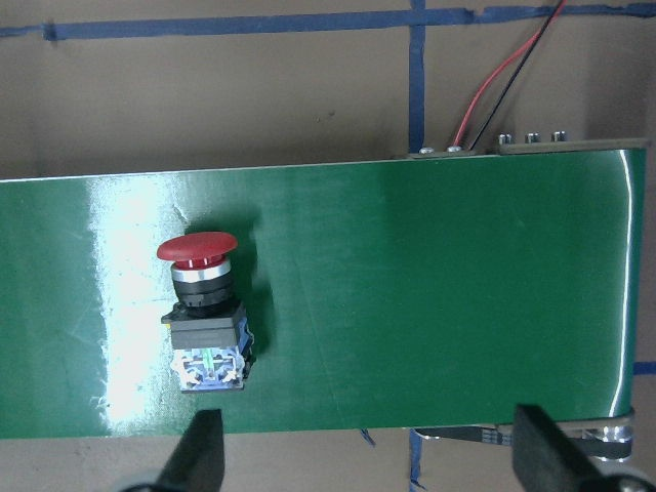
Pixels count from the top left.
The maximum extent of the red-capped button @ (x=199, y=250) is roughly 1.5 in.
